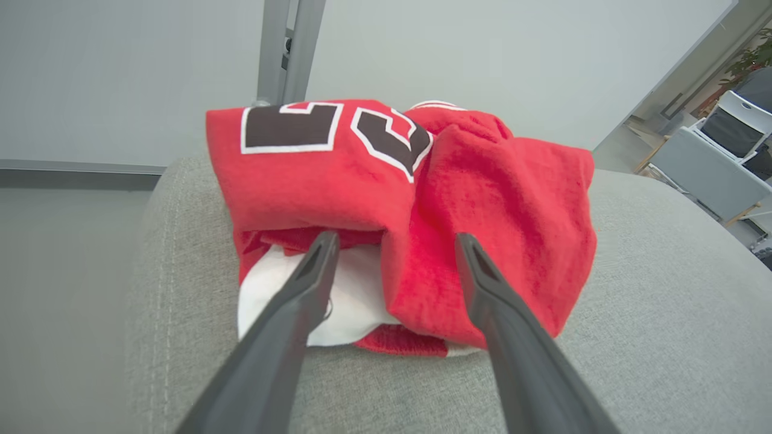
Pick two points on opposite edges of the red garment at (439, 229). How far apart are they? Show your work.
Actual span ≈ 18.0 cm
Edges: (233, 222), (595, 235)
Apparent span = sqrt((595 - 233)^2 + (235 - 222)^2) = 362 px
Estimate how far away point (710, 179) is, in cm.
167.3
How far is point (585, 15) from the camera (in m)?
0.57
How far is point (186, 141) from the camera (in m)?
0.51
